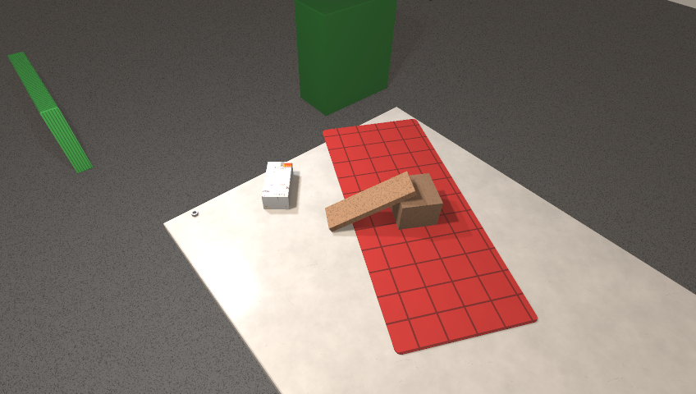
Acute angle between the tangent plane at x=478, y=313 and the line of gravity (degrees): 90 deg
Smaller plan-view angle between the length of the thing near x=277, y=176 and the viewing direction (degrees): 3 deg
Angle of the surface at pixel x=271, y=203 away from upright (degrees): 0 deg
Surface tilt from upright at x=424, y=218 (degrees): 0 deg
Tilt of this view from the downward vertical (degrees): 44 deg
